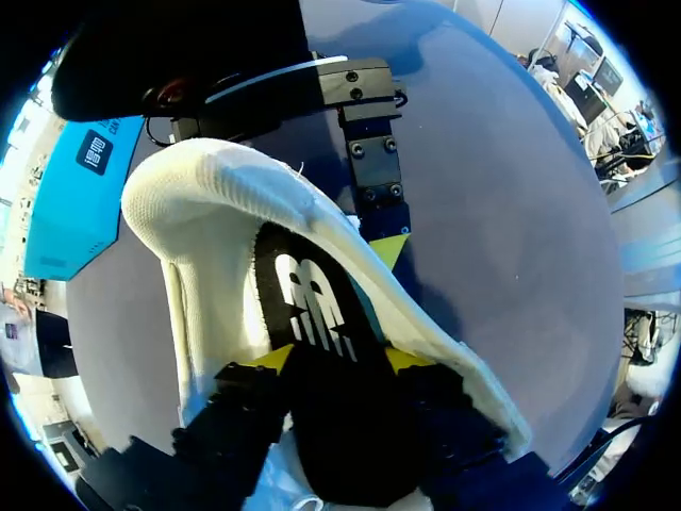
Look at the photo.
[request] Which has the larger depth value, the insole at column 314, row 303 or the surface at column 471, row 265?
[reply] The surface at column 471, row 265
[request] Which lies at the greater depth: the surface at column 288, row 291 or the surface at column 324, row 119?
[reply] The surface at column 324, row 119
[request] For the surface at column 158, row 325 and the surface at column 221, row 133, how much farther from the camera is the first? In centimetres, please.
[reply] 8.1 cm
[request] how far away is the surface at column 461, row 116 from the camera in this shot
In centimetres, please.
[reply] 15.5 cm
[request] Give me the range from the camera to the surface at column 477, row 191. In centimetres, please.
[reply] 14.4 cm
